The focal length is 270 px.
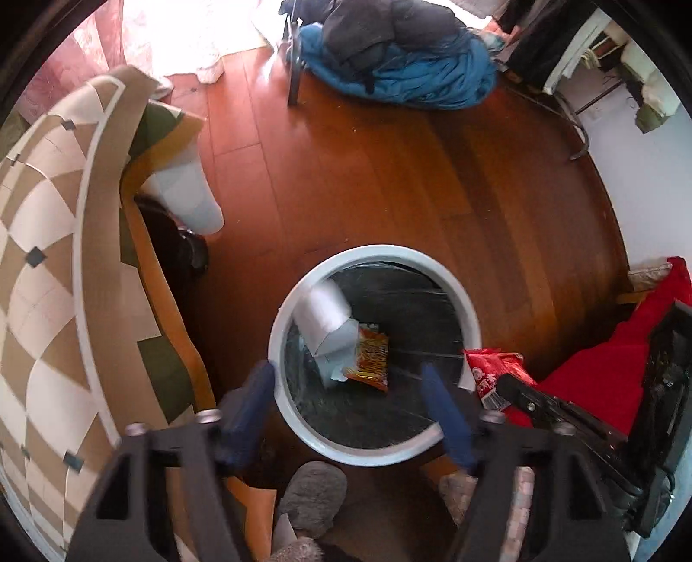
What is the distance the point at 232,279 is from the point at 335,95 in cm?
56.7

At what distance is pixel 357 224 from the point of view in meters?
0.56

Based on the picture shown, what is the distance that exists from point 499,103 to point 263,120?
0.93 metres

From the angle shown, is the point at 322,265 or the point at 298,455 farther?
the point at 298,455

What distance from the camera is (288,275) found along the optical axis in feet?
1.71

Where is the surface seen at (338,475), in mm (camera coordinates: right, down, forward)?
(-19, 379, 460)

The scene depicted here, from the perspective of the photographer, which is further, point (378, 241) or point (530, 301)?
point (530, 301)

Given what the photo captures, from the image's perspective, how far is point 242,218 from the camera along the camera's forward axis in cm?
51.3

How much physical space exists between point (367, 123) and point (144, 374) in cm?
71.0

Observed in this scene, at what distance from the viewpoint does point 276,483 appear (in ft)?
1.50

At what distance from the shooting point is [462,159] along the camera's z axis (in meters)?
0.65

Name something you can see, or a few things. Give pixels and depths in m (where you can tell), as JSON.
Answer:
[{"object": "white carton", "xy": [325, 320], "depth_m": 0.248}, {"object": "round white bin", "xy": [469, 311], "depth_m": 0.292}, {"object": "orange snack wrapper", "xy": [370, 359], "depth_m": 0.440}, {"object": "red wrapper", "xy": [493, 371]}, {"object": "white leg", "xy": [190, 194], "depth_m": 0.353}]

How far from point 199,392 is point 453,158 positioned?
2.563 ft

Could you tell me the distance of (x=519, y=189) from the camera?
69.0 cm

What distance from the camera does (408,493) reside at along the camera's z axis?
51.6 cm

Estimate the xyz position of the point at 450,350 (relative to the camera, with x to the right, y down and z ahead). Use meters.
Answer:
(0.136, 0.075, 0.327)

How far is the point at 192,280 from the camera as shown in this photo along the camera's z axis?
47.8 cm

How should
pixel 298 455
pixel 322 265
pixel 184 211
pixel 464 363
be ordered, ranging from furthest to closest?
pixel 298 455 > pixel 184 211 > pixel 464 363 > pixel 322 265
